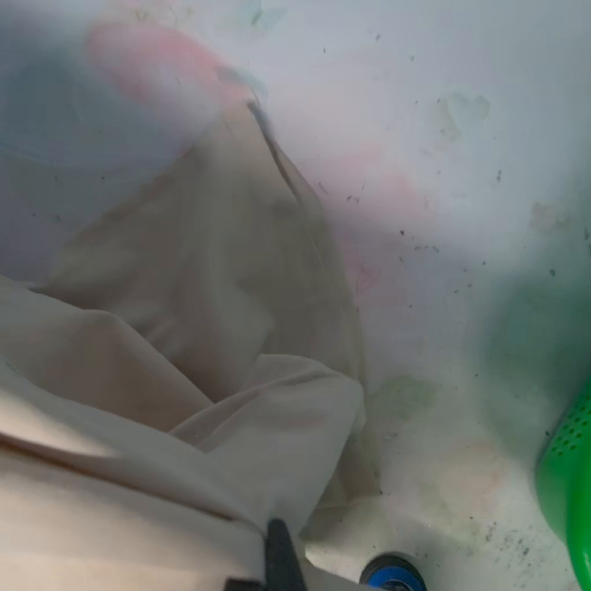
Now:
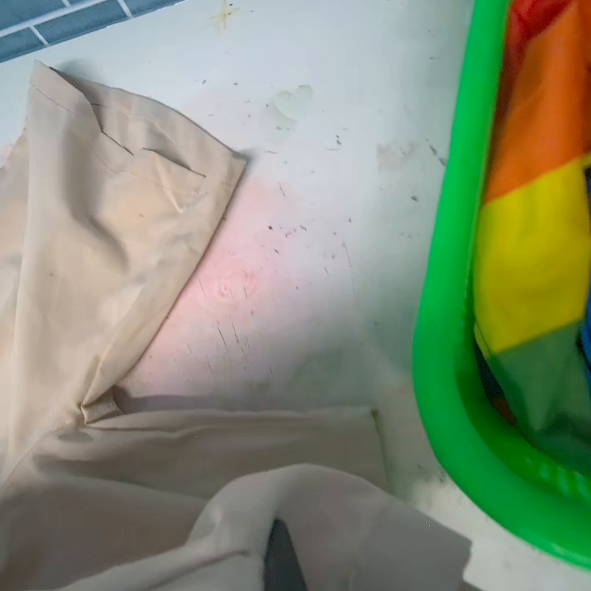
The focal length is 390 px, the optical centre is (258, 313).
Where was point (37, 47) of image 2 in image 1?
out of view
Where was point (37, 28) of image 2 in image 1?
out of view
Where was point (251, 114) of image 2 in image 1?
[417, 101]
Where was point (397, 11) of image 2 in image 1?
out of view
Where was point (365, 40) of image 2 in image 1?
[562, 84]
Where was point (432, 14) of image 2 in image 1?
out of view
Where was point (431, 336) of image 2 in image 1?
out of view
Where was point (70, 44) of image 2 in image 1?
out of view
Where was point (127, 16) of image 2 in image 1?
out of view
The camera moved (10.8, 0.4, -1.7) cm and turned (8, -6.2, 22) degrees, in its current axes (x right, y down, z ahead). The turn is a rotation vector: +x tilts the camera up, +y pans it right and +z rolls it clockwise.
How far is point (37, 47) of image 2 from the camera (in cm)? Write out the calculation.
Same point in image 1: out of view, so can't triangulate
Depth ≈ 50.2 cm
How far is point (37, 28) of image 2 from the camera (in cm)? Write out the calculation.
Same point in image 1: out of view, so can't triangulate
Depth ≈ 48.4 cm
